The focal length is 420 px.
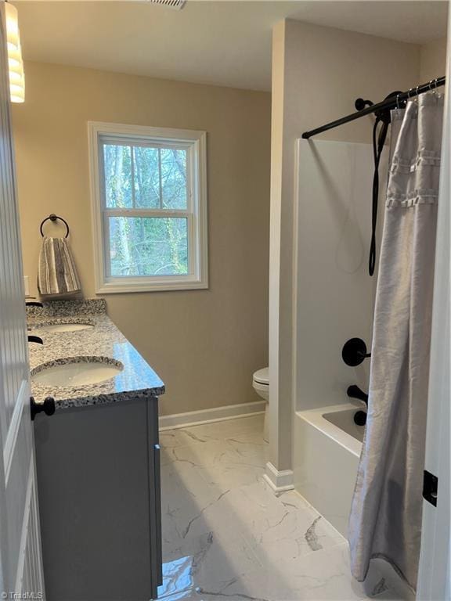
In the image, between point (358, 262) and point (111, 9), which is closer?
point (111, 9)

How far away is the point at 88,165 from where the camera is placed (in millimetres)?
2711

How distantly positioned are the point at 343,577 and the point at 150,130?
108 inches

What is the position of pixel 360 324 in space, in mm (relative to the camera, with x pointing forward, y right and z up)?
(2406, 781, -138)

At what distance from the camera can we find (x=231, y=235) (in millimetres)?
3125

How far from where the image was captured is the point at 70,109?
2633mm

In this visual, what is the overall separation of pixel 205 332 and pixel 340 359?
44.1 inches

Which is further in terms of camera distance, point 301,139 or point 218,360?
point 218,360

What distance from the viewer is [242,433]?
3020 mm

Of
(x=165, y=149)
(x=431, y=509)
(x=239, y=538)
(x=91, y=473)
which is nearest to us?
(x=431, y=509)

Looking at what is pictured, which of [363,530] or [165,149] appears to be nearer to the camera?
[363,530]

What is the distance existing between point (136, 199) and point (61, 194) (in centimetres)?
50

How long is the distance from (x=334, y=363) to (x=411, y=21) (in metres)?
1.85

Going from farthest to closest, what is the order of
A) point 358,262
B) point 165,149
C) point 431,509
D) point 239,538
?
1. point 165,149
2. point 358,262
3. point 239,538
4. point 431,509

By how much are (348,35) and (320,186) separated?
84 cm

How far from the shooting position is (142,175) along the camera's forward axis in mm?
2938

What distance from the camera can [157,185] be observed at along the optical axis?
117 inches

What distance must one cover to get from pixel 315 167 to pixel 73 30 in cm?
146

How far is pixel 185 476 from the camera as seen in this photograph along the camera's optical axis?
246 centimetres

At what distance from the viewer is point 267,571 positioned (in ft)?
5.74

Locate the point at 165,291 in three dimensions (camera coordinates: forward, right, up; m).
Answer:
(3.00, -0.43, 0.06)

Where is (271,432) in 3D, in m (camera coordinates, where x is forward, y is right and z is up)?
(2.40, 0.26, -0.76)

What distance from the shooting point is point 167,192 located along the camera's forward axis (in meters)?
3.01
